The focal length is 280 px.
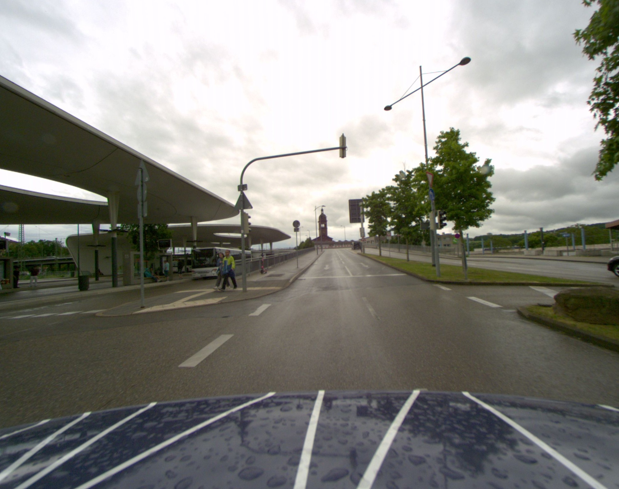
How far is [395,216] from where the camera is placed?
22731mm

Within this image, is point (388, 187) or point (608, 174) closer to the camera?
point (608, 174)

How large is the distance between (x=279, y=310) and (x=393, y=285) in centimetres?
584

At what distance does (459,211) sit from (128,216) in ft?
101

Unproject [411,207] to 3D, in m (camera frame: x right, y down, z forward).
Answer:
(7.95, -2.88, 21.42)

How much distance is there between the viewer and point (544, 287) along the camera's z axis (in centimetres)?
1030

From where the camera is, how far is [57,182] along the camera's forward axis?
62.9 ft

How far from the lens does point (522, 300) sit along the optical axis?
8018mm

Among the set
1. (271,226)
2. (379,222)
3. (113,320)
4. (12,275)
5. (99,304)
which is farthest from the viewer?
(271,226)

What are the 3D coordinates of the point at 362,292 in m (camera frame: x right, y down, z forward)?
(2.02, 1.80, 10.38)

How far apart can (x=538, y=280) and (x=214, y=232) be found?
147 ft

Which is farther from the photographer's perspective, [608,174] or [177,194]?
[177,194]

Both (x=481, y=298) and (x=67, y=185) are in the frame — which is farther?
(x=67, y=185)

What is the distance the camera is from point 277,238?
66.8 m

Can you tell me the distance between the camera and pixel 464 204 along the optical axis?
1436 cm

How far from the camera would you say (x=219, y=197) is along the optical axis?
1047 inches

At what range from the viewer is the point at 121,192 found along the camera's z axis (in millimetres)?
20107

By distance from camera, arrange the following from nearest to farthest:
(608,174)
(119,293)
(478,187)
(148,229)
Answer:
(608,174), (478,187), (119,293), (148,229)

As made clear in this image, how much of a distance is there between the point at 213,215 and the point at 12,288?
54.6 feet

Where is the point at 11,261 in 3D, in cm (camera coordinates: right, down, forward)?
(-2323, 136, 2316)

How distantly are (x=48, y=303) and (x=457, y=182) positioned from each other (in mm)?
20427

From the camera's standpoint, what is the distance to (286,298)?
10062 millimetres

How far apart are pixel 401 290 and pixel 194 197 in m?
19.6
